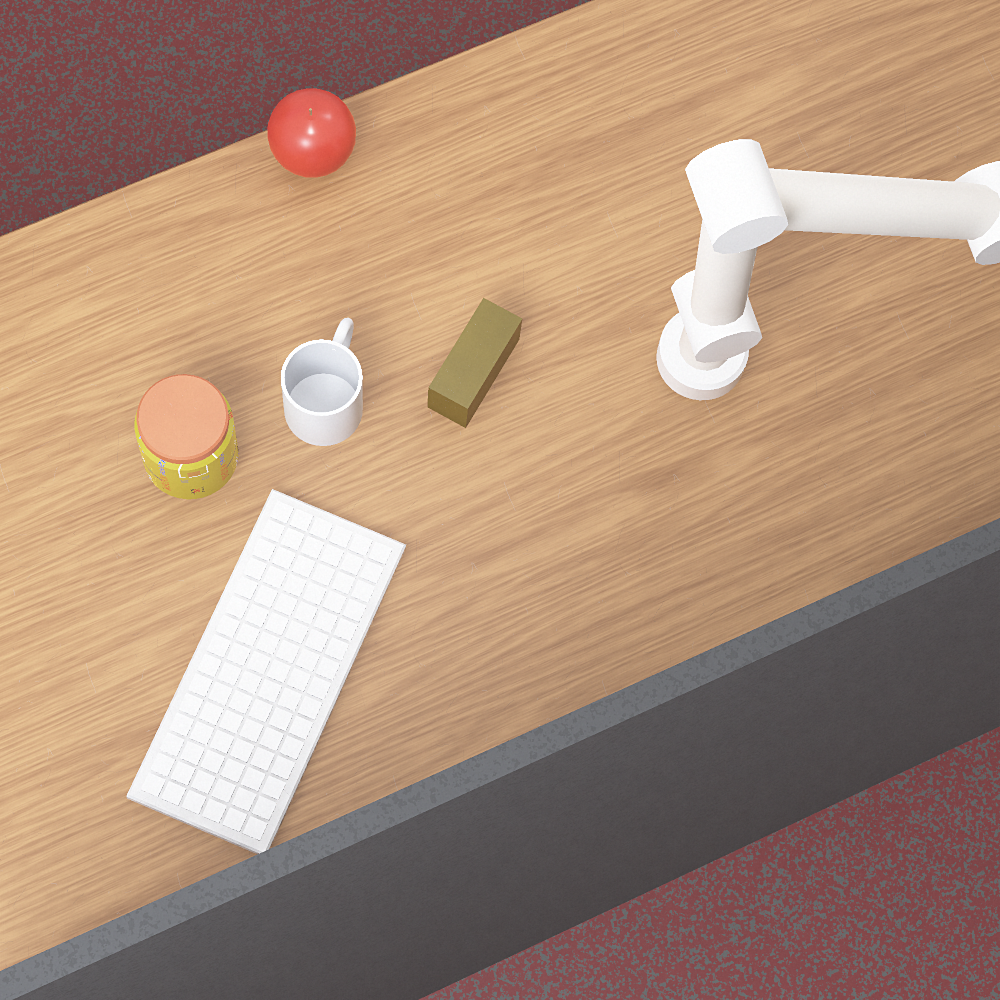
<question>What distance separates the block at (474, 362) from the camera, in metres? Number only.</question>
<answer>2.20</answer>
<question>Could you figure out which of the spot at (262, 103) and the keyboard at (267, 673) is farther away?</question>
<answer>spot at (262, 103)</answer>
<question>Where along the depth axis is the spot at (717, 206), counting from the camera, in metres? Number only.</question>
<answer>1.89</answer>
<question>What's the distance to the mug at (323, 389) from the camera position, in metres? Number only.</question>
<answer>2.23</answer>
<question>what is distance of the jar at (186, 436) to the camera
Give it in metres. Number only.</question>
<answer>2.11</answer>
